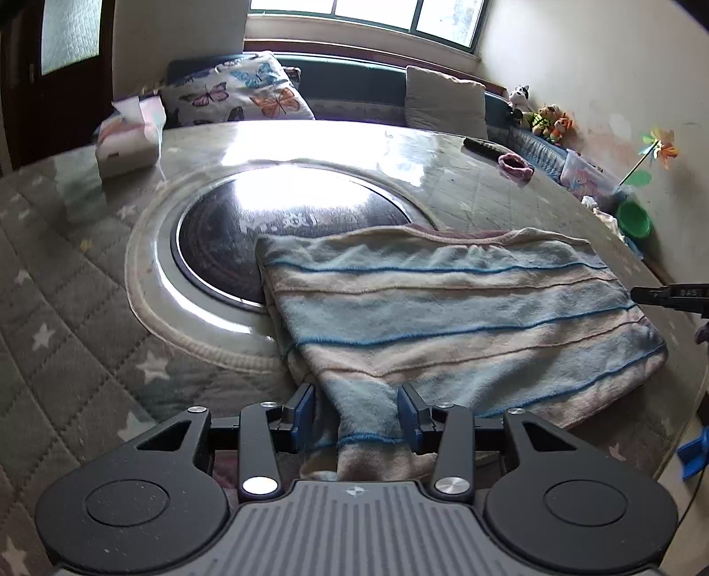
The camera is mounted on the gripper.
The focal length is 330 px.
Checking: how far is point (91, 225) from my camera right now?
24.3 cm

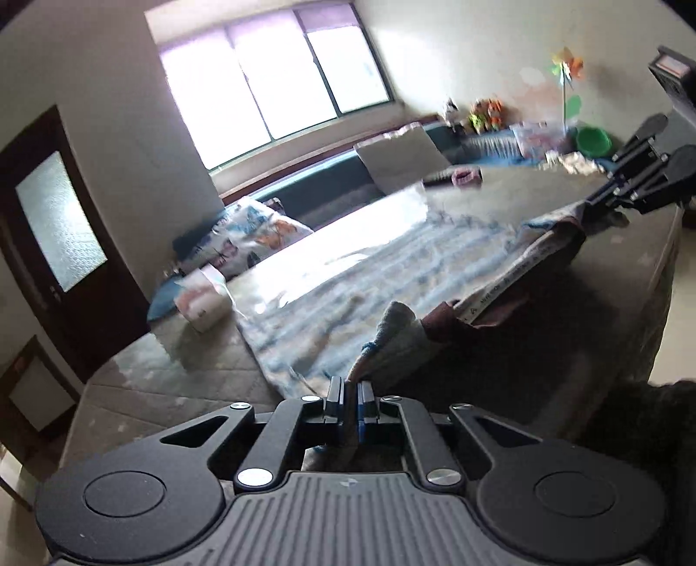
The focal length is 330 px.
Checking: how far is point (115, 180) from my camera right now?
153.4 cm

